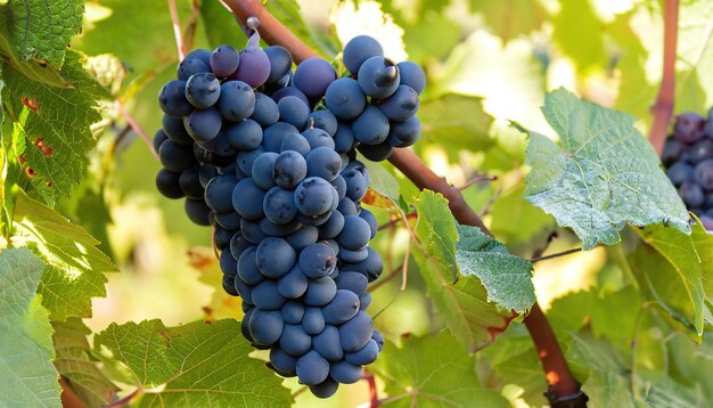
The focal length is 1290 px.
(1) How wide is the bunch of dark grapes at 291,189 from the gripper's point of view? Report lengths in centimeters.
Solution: 10.1 cm
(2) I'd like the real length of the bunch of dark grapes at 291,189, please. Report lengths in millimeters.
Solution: 146 mm
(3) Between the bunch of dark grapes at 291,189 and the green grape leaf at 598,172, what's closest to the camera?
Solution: the bunch of dark grapes
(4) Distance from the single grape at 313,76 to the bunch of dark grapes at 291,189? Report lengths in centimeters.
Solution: 6.1 cm
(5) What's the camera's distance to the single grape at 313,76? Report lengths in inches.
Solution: 21.3 in
